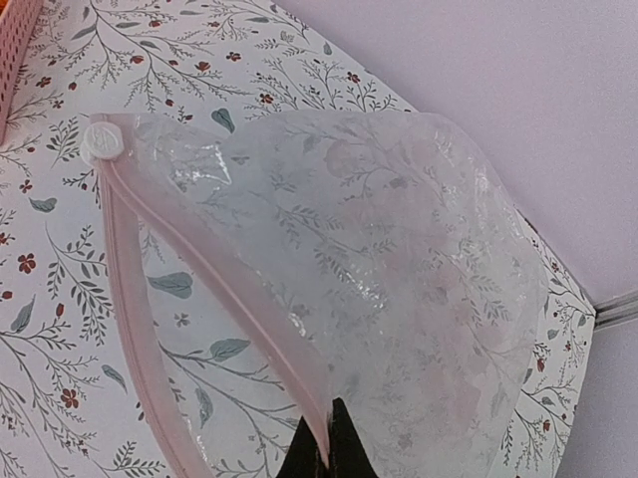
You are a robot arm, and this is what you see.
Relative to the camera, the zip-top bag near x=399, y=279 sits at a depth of 291 mm.
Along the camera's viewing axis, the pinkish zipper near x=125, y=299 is 209 mm out.
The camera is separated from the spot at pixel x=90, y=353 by 185 mm.
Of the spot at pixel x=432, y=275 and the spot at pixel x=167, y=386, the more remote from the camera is the spot at pixel x=432, y=275.
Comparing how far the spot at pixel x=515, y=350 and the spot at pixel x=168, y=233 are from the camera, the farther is the spot at pixel x=515, y=350.
